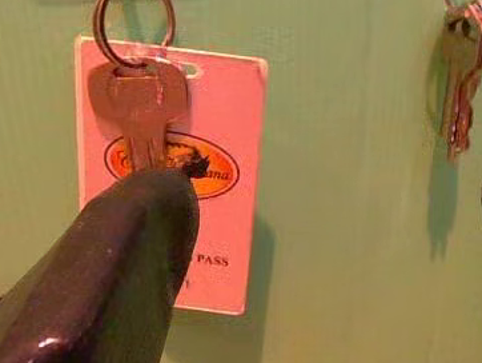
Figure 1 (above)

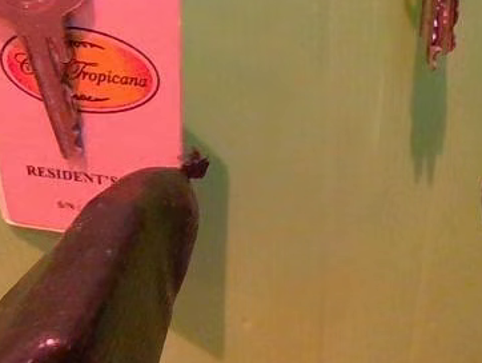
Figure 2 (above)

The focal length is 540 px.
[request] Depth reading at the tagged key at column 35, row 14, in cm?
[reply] 12.1 centimeters
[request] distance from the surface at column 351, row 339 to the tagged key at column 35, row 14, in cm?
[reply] 17.2 centimeters
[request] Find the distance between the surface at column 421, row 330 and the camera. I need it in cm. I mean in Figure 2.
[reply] 23.5 centimeters
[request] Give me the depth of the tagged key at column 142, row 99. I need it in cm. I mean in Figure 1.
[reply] 14.7 centimeters
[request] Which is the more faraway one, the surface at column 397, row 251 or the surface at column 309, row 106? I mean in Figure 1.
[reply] The surface at column 397, row 251
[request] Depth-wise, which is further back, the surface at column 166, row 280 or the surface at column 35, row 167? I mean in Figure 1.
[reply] The surface at column 35, row 167
